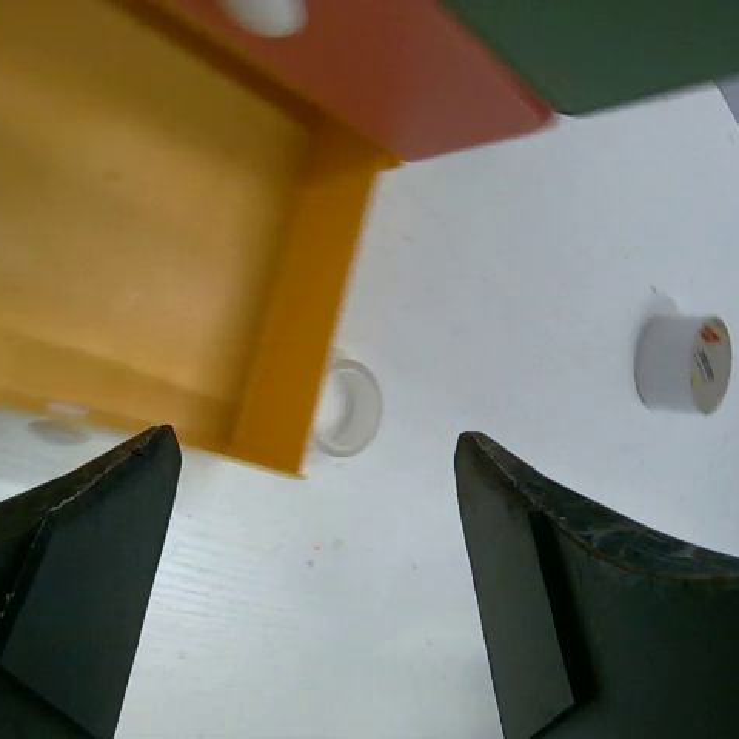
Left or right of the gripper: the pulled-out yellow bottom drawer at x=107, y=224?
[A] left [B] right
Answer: A
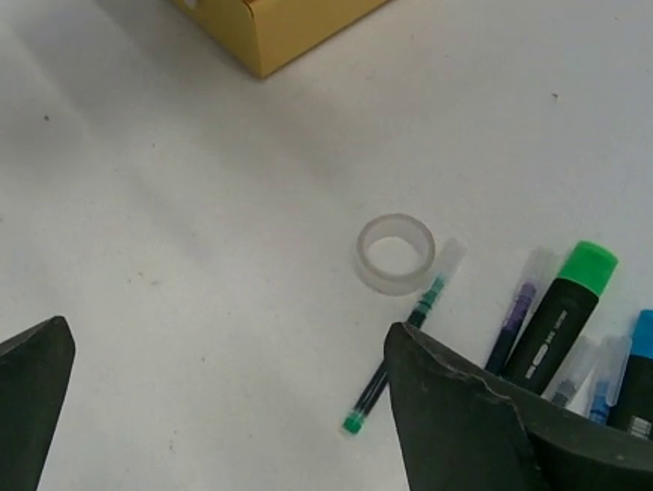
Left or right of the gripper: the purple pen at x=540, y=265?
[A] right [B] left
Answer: A
